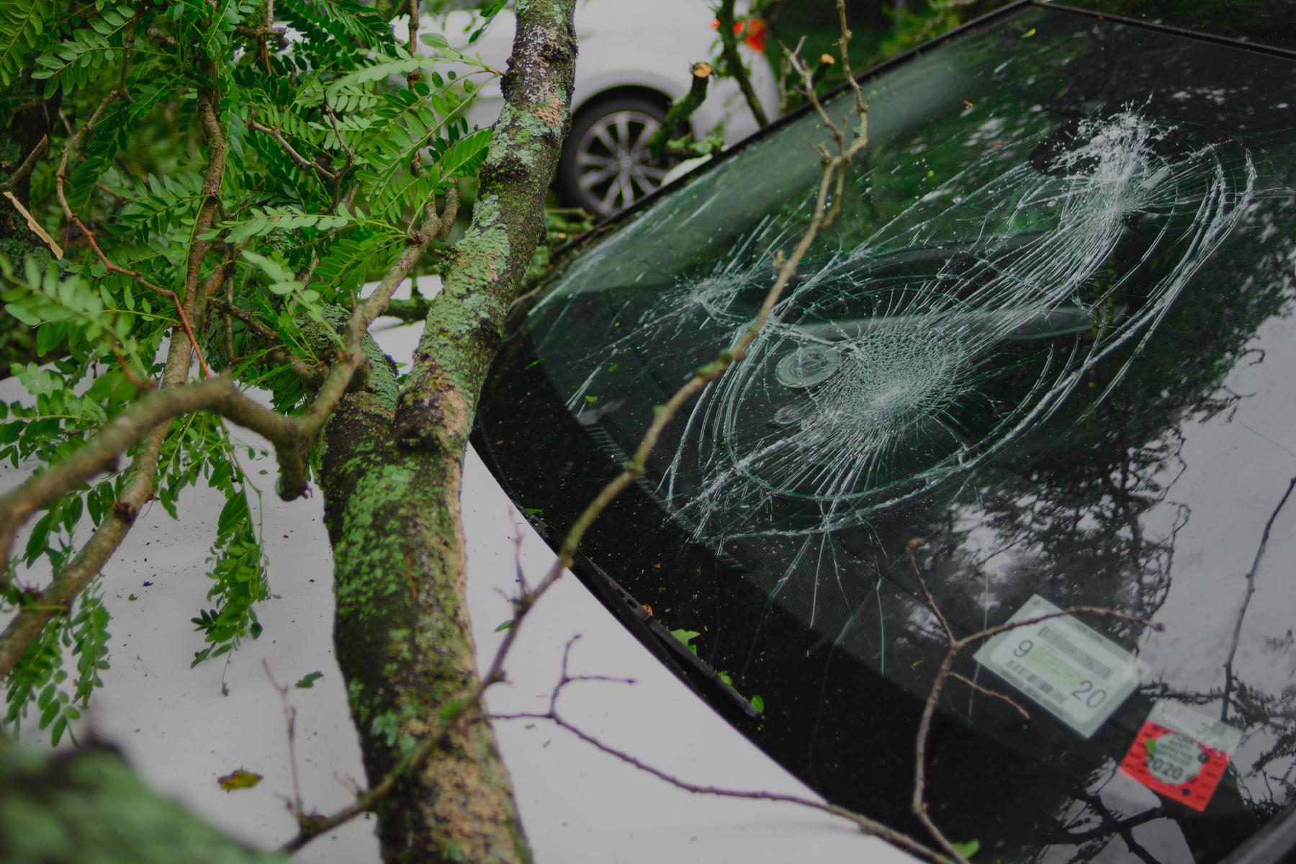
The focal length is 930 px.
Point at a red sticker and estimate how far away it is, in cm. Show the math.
Pixel: (1174, 765)
Endpoints: (1130, 747), (1218, 784)
Size in the image = √((1218 − 1130)² + (784 − 747)²) = 95 px
Actual size ≈ 5.9 cm
Depth = focal length × actual size ÷ size in the image = 930 × 5.9 ÷ 95 = 57.8 cm
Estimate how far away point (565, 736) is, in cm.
65.9
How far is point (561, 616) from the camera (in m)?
0.729
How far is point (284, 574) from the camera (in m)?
0.806
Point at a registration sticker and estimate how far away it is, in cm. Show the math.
Pixel: (1063, 666)
Endpoints: (999, 633), (1127, 698)
Size in the image = √((1127 − 999)² + (698 − 633)²) = 144 px
Actual size ≈ 9.5 cm
Depth = focal length × actual size ÷ size in the image = 930 × 9.5 ÷ 144 = 61.4 cm
